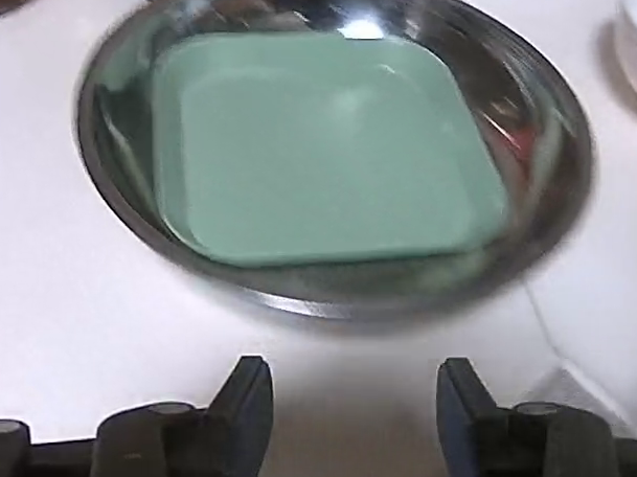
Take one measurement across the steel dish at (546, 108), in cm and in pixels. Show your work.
Real span ≈ 20.8 cm
Edges: (81, 75), (582, 212)
Span in the image = √((582 - 81)² + (212 - 75)²) = 519 px
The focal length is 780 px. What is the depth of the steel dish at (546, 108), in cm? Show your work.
Depth = focal length · real span / span in the image = 780 · 20.8 / 519 = 31.3 cm
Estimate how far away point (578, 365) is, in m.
0.302
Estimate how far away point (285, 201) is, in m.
0.320
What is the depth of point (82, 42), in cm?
40.7
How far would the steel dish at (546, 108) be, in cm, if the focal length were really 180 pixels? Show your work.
Depth = focal length · real span / span in the image = 180 · 20.8 / 519 = 7.2 cm
